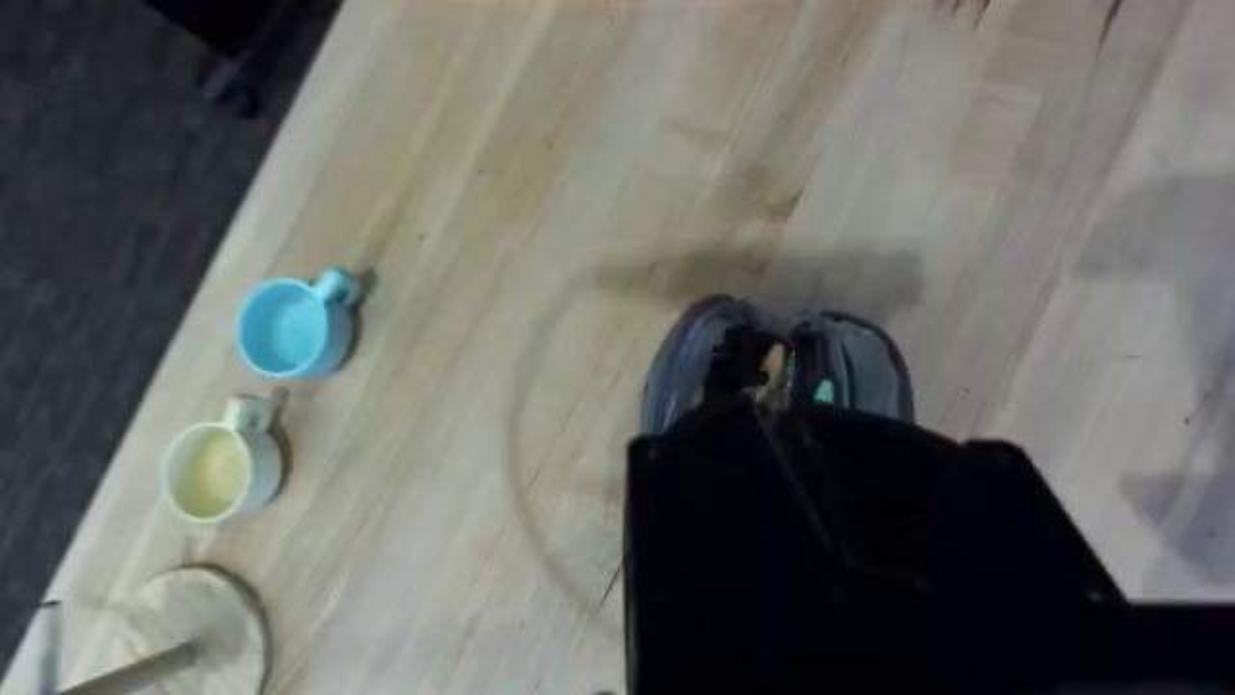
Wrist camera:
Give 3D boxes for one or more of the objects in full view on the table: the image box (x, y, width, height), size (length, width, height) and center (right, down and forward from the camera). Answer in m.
- white mug: [162, 396, 122, 127], [0.063, 0.062, 0.042], [-0.224, 0.066, 0.406] m
- blue mug: [237, 268, 126, 110], [0.069, 0.055, 0.042], [-0.177, -0.011, 0.407] m

